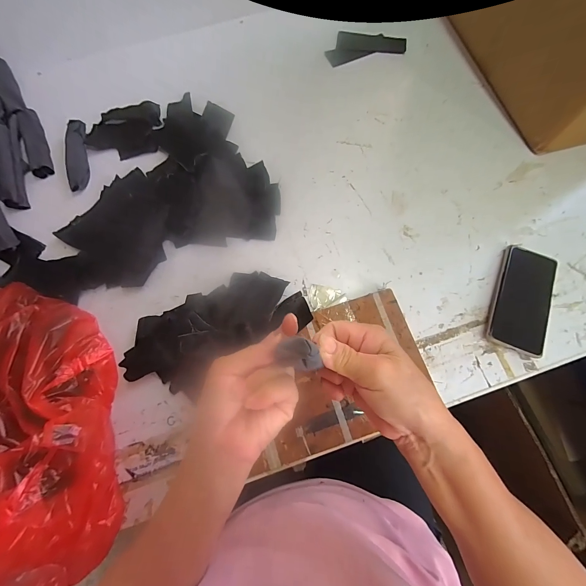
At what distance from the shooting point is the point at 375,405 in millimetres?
207

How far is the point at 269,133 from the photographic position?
53.3 cm

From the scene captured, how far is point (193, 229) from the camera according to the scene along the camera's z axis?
47.7 cm

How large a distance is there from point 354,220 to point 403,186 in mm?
110

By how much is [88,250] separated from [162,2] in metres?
0.604

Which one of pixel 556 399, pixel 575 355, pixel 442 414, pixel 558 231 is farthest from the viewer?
pixel 556 399

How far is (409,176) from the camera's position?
1.660 ft

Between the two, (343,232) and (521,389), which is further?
(521,389)

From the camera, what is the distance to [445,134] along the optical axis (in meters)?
0.531

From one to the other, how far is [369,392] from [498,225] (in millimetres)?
434

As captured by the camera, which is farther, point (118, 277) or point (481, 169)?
point (481, 169)

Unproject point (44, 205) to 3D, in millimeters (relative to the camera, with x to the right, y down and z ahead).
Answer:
(-441, -155, 513)

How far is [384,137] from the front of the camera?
533mm

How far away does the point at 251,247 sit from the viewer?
470 mm

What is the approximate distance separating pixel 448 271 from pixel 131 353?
1.594 ft

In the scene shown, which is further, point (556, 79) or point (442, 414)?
point (556, 79)

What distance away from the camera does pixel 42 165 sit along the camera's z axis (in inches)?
20.22

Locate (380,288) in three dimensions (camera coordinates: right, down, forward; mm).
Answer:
(133, -6, 440)

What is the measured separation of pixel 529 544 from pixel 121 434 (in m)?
0.447

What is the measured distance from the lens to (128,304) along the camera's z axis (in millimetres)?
443

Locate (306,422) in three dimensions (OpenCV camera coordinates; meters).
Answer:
(0.019, 0.172, 0.383)

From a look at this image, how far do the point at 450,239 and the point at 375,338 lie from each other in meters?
0.338

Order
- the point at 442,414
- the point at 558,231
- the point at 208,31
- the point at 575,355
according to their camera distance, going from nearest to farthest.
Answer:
the point at 442,414, the point at 575,355, the point at 558,231, the point at 208,31
